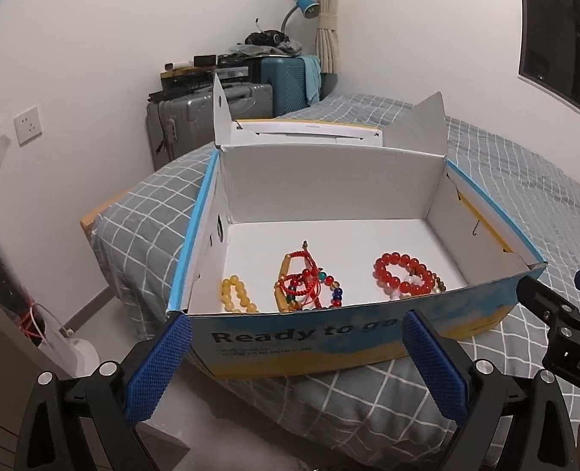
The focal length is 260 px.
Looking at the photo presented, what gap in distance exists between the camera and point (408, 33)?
3.003ft

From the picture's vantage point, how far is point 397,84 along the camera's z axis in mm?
1106

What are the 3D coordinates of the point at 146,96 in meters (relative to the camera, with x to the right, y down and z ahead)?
(-0.520, -0.503, 0.747)

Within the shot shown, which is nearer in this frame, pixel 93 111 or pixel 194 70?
pixel 93 111

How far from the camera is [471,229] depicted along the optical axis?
0.30 metres

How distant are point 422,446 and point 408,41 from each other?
1491 millimetres

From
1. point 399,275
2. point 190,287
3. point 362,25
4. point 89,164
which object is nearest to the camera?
point 190,287

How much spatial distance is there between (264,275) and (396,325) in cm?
17.6

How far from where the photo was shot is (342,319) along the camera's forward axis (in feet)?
0.49

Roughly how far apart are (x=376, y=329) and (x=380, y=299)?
0.411 ft

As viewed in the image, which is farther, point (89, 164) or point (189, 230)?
point (89, 164)

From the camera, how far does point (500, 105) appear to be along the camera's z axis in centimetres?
85.4

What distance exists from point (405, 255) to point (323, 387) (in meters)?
0.20

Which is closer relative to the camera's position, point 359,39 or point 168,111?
point 168,111

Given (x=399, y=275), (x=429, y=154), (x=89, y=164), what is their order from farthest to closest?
(x=89, y=164) → (x=429, y=154) → (x=399, y=275)

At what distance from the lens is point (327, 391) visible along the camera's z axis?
0.23 metres

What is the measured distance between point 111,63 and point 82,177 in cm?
39.6

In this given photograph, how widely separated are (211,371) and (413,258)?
272 mm

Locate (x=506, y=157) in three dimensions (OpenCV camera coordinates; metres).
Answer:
(0.926, -0.344, 0.802)

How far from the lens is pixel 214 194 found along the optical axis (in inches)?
10.94

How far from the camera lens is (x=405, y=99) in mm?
1130

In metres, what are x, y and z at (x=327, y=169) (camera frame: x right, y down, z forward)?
(0.050, -0.089, 0.339)

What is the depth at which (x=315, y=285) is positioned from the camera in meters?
0.29
